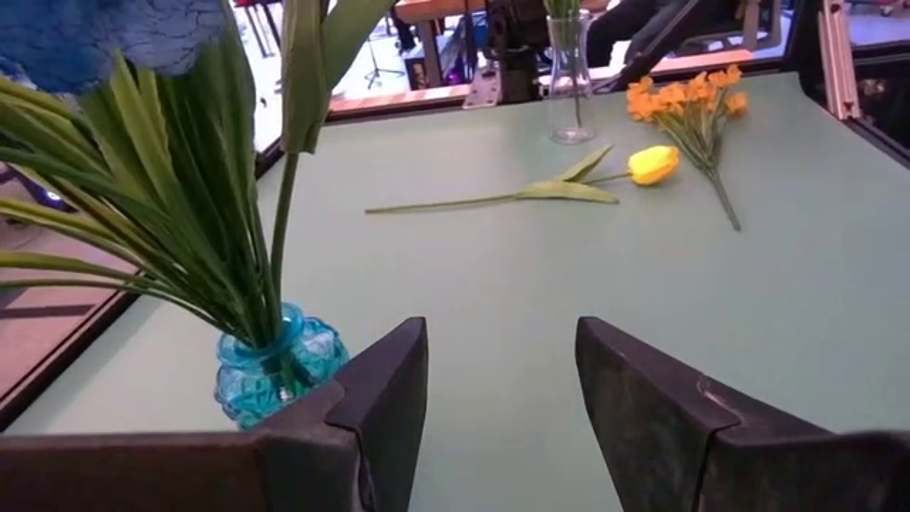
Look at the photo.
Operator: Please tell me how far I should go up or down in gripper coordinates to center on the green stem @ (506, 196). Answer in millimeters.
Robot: The gripper should go 48 mm down.
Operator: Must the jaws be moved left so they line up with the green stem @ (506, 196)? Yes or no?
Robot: No.
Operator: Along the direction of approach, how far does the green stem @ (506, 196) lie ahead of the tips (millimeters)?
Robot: Still 384 mm.
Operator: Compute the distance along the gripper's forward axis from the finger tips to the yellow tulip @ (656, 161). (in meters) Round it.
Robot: Something like 0.36 m.
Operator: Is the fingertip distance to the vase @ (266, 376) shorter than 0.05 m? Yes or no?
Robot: No.
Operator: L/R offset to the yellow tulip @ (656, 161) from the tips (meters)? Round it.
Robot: 0.18 m right or so.
